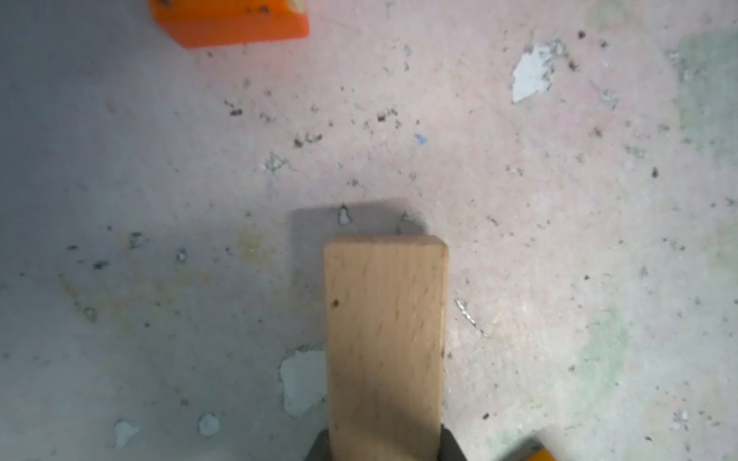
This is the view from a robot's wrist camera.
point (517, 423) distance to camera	94 mm
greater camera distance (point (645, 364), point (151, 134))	point (645, 364)
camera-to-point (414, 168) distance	82 mm
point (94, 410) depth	83 mm
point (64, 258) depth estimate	78 mm
